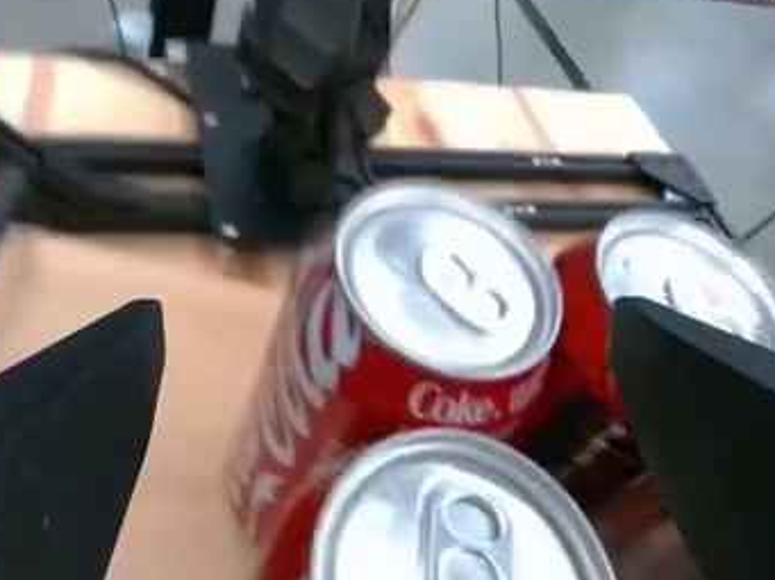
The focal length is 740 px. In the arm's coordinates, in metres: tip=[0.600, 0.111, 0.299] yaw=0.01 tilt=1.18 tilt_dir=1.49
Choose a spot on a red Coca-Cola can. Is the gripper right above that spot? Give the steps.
Red Coca-Cola can: at (419, 315)
Where the gripper would land: (338, 447)
Offset right in the image ≈ 0.017 m
Offset up in the image ≈ 0.032 m
Image right, in the arm's axes = (cos(yaw), sin(yaw)) = (cos(0.01), sin(0.01)) = (1.000, 0.010)
Image up, in the arm's axes = (-sin(yaw), cos(yaw)) = (-0.010, 1.000)
Move = offset right · image right + offset up · image up = 0.017 · (1.000, 0.010) + 0.032 · (-0.010, 1.000) = (0.017, 0.032) m
New position = tip + move = (0.600, 0.111) + (0.017, 0.032) = (0.617, 0.143) m
Length of the move = √(0.017² + 0.032²) = 0.036 m
Lined up (within 0.02 m)? 0.036 ≥ 0.02, so no
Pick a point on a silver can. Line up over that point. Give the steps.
Silver can: at (451, 526)
Where the gripper would land: (338, 447)
Offset right in the image ≈ 0.021 m
Offset up in the image ≈ -0.012 m
Image right, in the arm's axes = (cos(yaw), sin(yaw)) = (cos(0.01), sin(0.01)) = (1.000, 0.010)
Image up, in the arm's axes = (-sin(yaw), cos(yaw)) = (-0.010, 1.000)
Move = offset right · image right + offset up · image up = 0.021 · (1.000, 0.010) + (-0.012) · (-0.010, 1.000) = (0.021, -0.012) m
New position = tip + move = (0.600, 0.111) + (0.021, -0.012) = (0.621, 0.099) m
Length of the move = √(0.021² + (-0.012)²) = 0.024 m
Lined up to begin with (within 0.02 m)? 0.024 ≥ 0.02, so no
